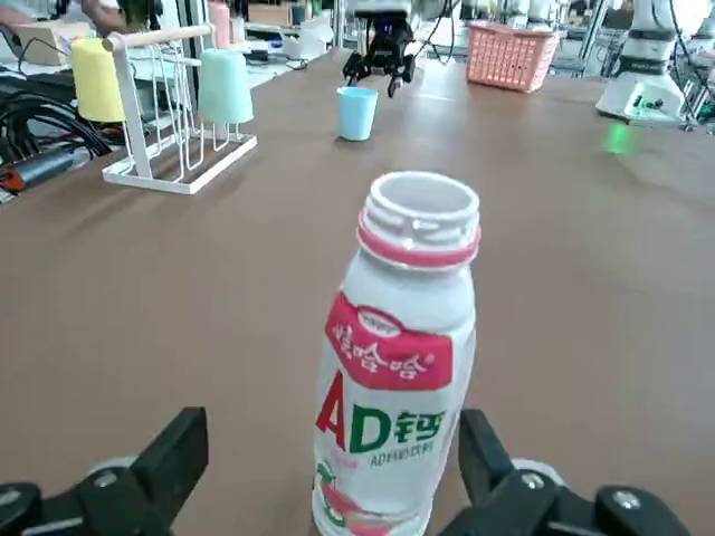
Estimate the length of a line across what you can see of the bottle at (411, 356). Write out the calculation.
Physical size ≈ 5.9 cm
Opposite edges: (322, 348), (474, 362)
Size in the image = √((474 - 322)² + (362 - 348)²) = 153 px
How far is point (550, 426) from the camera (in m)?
0.308
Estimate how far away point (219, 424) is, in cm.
28.9
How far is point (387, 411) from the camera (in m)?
0.160
